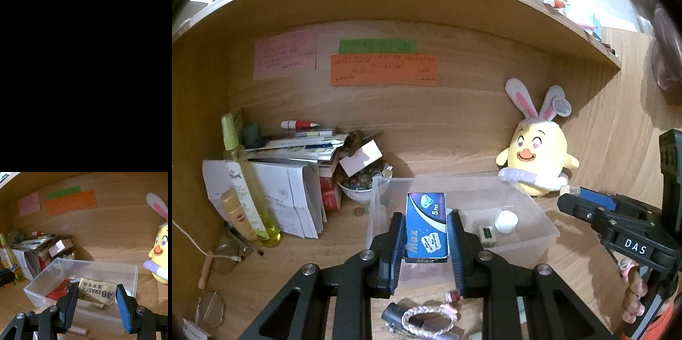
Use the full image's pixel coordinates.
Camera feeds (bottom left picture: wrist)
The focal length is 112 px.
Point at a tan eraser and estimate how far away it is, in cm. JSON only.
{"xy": [96, 291], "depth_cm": 11.2}
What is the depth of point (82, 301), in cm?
28.6
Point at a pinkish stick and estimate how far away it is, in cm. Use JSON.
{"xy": [78, 330], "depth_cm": 20.2}
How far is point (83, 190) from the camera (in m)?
0.327
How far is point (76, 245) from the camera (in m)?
0.447
